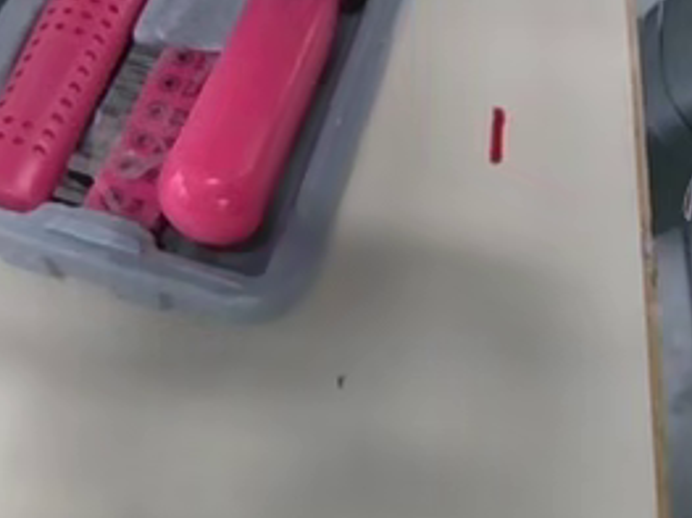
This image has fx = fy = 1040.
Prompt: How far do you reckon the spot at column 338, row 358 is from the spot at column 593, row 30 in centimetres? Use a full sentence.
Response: From the spot at column 338, row 358 to the spot at column 593, row 30 it is 11.5 centimeters.

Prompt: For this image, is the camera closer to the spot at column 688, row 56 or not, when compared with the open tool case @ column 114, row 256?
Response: No

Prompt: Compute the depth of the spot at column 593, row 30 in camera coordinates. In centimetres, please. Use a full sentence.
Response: Measured from the camera, the spot at column 593, row 30 is 27.0 centimeters away.

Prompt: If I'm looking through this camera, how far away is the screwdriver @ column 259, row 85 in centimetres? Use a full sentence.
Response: From where the picture was taken, the screwdriver @ column 259, row 85 is about 22.3 centimeters away.

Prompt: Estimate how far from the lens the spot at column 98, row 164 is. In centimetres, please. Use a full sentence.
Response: The camera is separated from the spot at column 98, row 164 by 21.8 centimeters.

